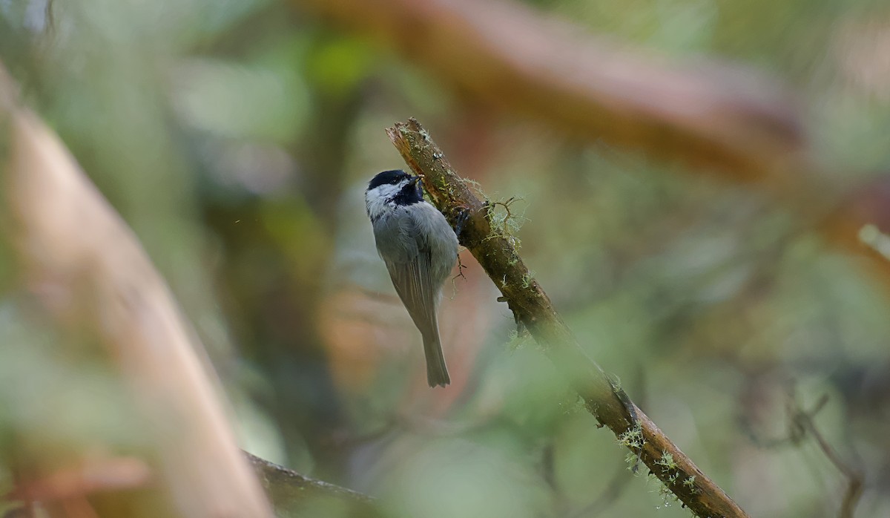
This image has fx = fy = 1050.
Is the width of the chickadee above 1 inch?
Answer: yep
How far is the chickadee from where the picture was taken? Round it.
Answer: around 23 inches
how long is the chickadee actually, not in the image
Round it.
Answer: around 5 inches
